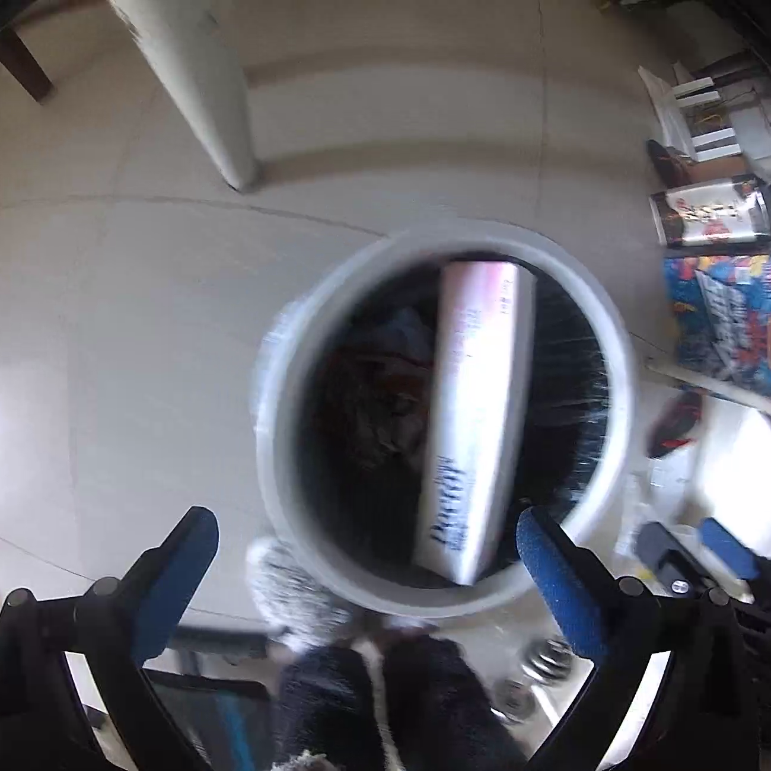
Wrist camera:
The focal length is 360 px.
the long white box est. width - 6.2 centimetres.
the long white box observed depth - 21.8 centimetres.
